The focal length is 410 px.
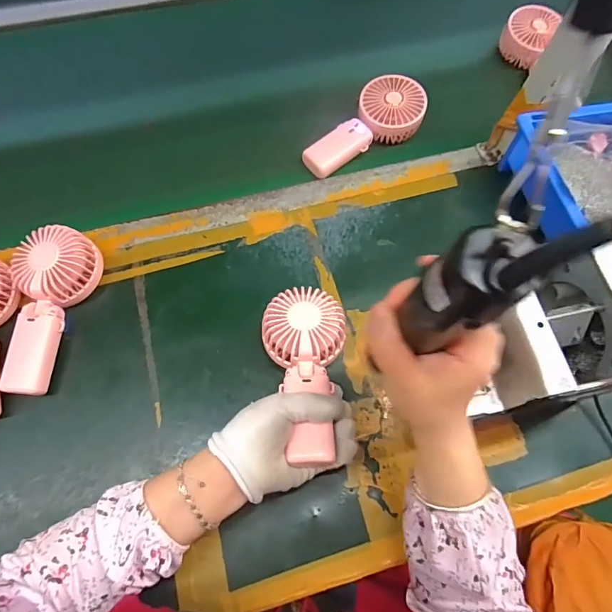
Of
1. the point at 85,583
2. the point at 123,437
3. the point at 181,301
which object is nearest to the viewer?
the point at 85,583

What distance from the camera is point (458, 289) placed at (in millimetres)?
187

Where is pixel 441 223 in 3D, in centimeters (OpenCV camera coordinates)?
(16.7, -10.2, 52.1)

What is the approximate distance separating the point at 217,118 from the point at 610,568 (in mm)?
805

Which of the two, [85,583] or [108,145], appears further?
[108,145]

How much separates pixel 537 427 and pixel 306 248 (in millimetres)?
320

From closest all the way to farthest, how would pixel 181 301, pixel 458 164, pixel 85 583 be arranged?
pixel 85 583, pixel 181 301, pixel 458 164

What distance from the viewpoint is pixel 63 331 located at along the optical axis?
17.29 inches

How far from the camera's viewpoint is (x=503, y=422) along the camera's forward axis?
428mm

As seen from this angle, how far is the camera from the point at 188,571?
36.7 centimetres

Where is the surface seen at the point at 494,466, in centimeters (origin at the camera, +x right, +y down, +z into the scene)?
(19.0, 16.2, 41.7)

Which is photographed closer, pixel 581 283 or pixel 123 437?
pixel 581 283

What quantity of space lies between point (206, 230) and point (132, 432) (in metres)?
0.250

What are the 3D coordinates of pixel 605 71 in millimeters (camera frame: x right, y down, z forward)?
(474, -372, 681)

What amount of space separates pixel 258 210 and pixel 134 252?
16.0 centimetres

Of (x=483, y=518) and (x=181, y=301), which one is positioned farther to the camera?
(x=181, y=301)

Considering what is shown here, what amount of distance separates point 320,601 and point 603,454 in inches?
12.84

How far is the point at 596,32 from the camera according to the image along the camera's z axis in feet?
1.375

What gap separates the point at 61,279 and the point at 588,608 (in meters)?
0.743

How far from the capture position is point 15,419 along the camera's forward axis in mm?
413

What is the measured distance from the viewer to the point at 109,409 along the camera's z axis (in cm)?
42.1

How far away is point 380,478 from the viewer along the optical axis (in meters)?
0.408

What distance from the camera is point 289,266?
0.497 m
